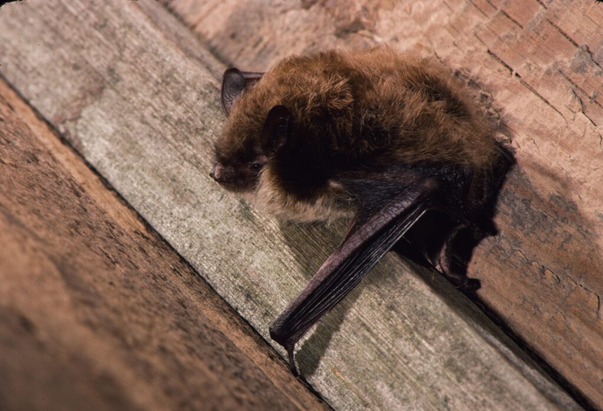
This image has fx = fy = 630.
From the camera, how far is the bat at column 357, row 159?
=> 11 centimeters
